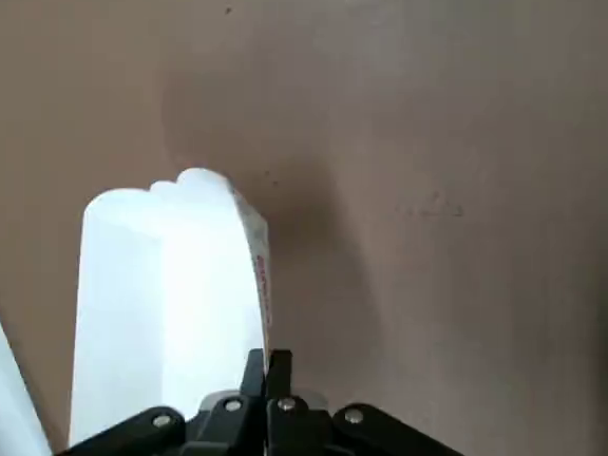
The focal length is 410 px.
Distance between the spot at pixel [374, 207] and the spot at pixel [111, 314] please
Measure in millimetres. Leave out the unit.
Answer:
149
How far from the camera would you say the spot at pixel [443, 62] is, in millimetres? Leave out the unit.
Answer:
206
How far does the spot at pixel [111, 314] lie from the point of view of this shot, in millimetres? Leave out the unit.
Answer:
190
